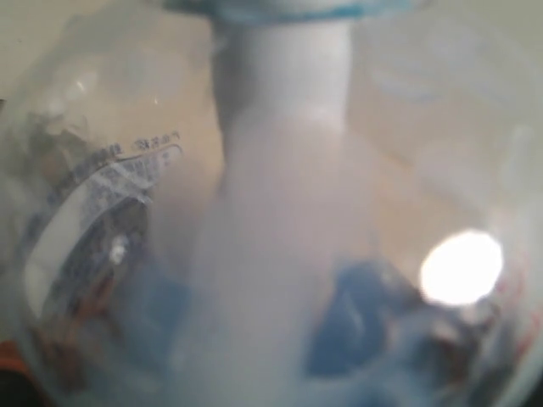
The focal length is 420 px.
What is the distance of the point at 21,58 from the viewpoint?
341 mm

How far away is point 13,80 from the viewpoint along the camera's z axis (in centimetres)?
31.9

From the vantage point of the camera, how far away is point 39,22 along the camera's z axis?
1.270 feet

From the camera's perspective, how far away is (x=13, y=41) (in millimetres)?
355

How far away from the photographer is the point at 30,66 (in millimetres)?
336

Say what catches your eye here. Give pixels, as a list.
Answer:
- blue bottle (280, 170)

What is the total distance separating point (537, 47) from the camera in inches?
13.81

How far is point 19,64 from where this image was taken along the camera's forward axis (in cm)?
33.5
